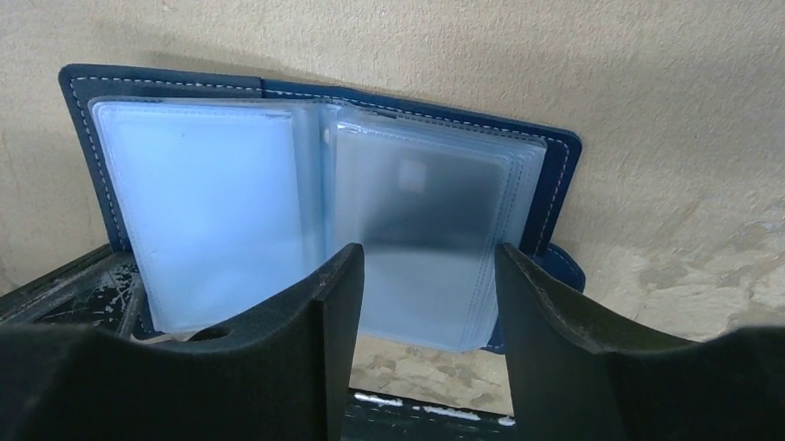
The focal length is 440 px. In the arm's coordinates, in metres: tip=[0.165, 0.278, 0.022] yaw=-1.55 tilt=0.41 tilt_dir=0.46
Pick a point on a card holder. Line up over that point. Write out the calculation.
Card holder: pixel (89, 80)
Spot straight below the gripper: (430, 247)
Offset right in the picture ≈ -0.098 m
Offset up in the picture ≈ 0.057 m
Picture right, in the arm's axes = (cos(yaw), sin(yaw)) = (cos(-1.55), sin(-1.55)) = (0.021, -1.000)
Picture up, in the arm's axes = (-sin(yaw), cos(yaw)) = (1.000, 0.021)
Move = offset right × picture right + offset up × picture up = -0.098 × (0.021, -1.000) + 0.057 × (1.000, 0.021) = (0.055, 0.099) m
Target = tip + move = (0.165, 0.278) + (0.055, 0.099) = (0.220, 0.377) m
Length of the move = √(0.055² + 0.099²) = 0.113 m
Lined up before the move (within 0.02 m)? 0.113 ≥ 0.02, so no
